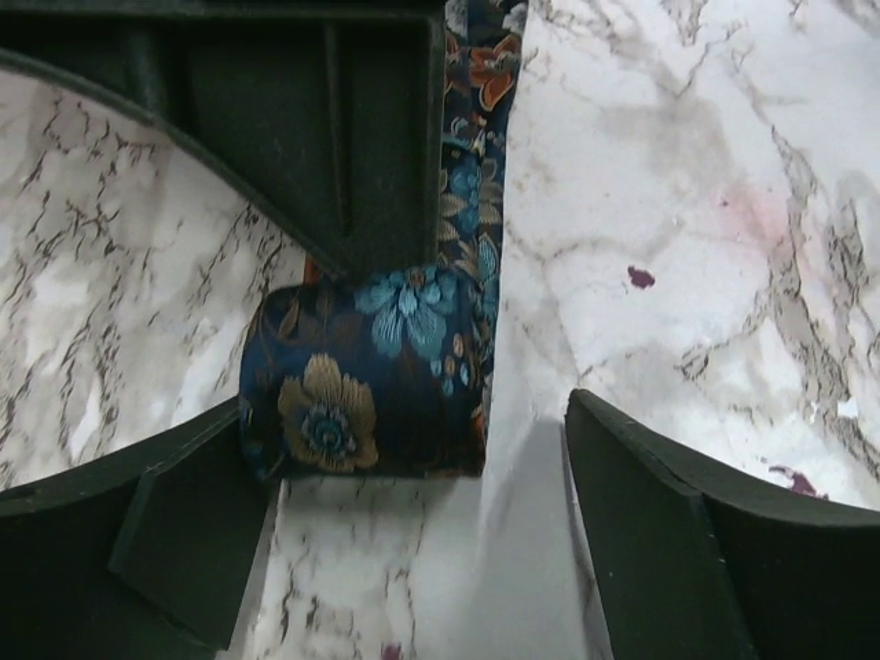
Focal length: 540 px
> Suppose the coil at (365, 374) and the unrolled strip at (476, 138) were shifted, keeping their distances from the camera, so it looked straight through both. Which would be at the back, the coil at (365, 374) or the unrolled strip at (476, 138)?
the unrolled strip
> Someone says the unrolled strip at (476, 138) is nearer to the camera than the coil at (365, 374). Are they right?
no
